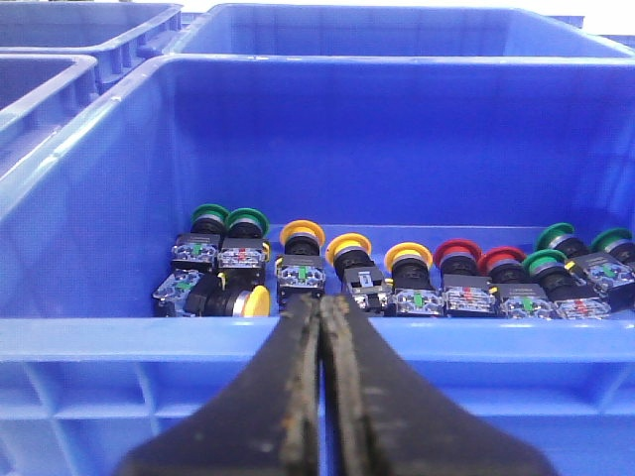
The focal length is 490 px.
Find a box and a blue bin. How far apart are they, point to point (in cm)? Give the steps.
Box: pixel (234, 29), depth ≈ 66.5 cm
Blue bin: pixel (75, 20), depth ≈ 66.2 cm
Difference in the image plane ≈ 21.2 cm
Depth difference = 66.5 - 66.2 = 0.3 cm
Distance = √(difference in the image plane² + depth difference²) = √(21.2² + 0.3²) = 21.2 cm
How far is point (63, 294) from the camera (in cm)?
22.5
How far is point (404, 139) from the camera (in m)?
0.42
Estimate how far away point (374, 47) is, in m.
0.68
